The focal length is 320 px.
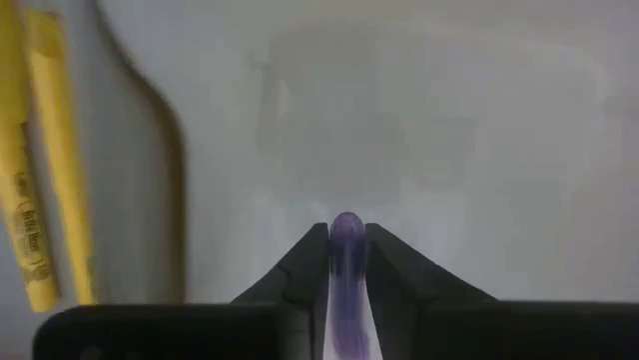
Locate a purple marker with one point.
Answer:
(346, 249)

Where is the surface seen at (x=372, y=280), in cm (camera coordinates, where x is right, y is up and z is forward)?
(1.6, -2.7, 9.0)

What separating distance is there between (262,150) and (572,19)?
11.7cm

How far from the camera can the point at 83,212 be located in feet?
0.422

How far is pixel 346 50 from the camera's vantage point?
111 mm

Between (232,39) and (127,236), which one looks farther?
(127,236)

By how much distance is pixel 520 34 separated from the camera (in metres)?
0.110

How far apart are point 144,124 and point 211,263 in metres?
0.063

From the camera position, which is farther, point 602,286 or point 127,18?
point 602,286

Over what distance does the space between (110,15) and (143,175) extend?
57mm

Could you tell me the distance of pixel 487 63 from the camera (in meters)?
0.111

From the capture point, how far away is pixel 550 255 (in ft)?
0.444

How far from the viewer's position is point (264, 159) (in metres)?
0.124

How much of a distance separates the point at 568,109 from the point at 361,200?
0.082m

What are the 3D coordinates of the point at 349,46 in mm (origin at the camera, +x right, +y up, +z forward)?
(12, 47, 110)

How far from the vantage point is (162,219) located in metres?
0.134

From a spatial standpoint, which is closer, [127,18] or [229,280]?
[127,18]

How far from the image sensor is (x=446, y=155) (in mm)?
123
